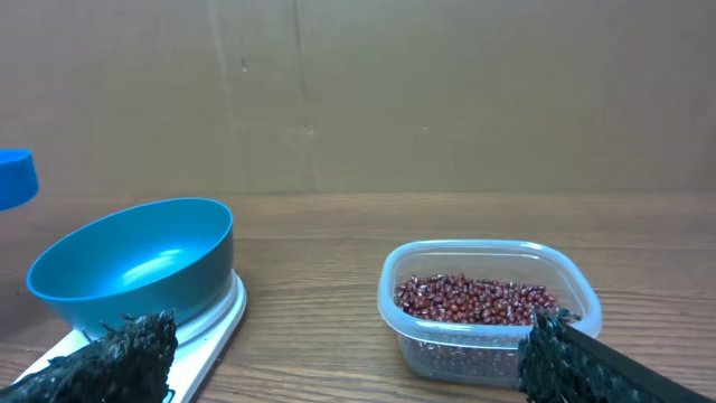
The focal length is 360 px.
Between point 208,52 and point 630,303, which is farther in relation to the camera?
point 208,52

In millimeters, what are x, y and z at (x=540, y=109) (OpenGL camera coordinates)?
(286, 139, -555)

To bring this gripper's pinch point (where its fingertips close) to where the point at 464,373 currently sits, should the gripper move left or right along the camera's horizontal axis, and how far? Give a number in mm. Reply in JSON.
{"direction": "right", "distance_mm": 84}

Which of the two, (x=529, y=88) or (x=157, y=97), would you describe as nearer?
(x=529, y=88)

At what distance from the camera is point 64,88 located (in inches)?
25.88

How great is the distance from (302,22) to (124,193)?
0.496 metres

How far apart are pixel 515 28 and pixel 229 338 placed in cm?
54.4

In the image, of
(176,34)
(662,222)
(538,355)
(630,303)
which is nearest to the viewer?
(538,355)

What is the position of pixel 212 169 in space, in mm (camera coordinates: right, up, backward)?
(-268, 57, -680)

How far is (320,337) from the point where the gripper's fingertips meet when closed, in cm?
27.0

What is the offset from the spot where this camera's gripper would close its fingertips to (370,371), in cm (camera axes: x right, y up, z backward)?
(1.4, -11.0, -21.2)

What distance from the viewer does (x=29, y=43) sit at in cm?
63.2

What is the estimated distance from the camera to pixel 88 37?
0.612 metres

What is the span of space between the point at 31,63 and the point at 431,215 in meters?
0.753

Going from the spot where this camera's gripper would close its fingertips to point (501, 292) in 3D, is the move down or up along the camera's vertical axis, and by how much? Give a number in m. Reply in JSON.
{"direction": "down", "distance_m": 0.047}

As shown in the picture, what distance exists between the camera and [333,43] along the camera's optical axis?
1.840 ft

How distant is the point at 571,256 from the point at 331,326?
29.6cm

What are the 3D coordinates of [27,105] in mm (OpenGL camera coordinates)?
(-622, 178, -682)

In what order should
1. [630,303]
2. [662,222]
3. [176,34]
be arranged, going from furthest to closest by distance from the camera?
[176,34] > [662,222] > [630,303]

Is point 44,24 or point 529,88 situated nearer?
point 529,88

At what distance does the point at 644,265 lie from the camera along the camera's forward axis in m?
0.406

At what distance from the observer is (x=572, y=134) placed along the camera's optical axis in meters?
0.563

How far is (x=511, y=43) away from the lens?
52.5cm

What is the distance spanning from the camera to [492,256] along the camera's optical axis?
0.337 metres

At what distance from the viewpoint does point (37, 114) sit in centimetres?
68.7

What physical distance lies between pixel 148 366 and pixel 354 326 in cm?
28.9

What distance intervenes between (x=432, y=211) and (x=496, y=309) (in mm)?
281
